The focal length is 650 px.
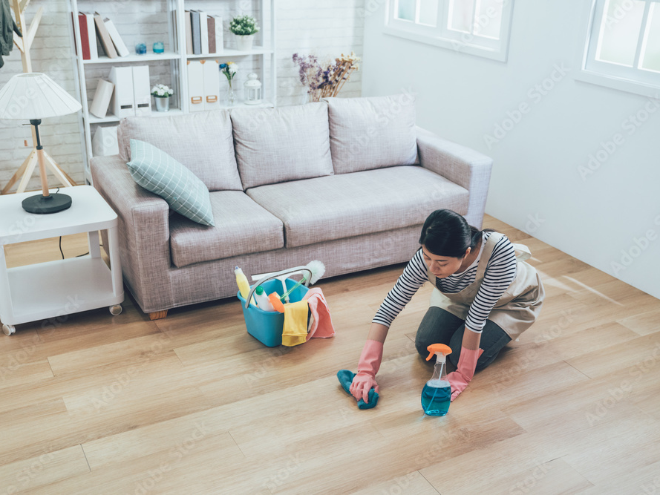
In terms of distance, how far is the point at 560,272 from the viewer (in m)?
3.57

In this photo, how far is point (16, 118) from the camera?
2573mm

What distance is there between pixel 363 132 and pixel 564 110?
1124 mm

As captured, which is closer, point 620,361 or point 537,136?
point 620,361

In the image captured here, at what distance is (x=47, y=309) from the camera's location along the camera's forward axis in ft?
9.27

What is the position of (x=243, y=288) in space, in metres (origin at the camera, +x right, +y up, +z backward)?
(-0.37, -0.17, -2.77)

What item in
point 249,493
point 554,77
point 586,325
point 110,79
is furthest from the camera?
point 110,79

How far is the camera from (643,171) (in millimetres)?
3291

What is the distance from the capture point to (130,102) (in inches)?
172

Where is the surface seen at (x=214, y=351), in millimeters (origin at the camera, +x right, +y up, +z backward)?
(-487, -440, -2757)

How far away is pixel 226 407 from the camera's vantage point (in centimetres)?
241

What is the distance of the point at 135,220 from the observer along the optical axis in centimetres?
276

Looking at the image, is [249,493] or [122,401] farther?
[122,401]

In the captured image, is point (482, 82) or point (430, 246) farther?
point (482, 82)

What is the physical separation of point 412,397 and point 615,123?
6.19 ft

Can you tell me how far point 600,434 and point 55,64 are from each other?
3.90m

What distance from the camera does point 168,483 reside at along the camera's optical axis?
6.72 feet

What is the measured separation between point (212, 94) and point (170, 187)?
2.04 m

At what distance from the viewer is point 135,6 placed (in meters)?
4.44

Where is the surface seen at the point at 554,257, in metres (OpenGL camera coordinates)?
(1.28, -0.06, -3.75)

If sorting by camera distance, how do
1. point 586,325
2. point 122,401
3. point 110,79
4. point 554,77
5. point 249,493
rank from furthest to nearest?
1. point 110,79
2. point 554,77
3. point 586,325
4. point 122,401
5. point 249,493

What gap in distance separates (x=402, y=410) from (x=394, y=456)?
25 cm

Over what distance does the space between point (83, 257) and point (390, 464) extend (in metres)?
1.96
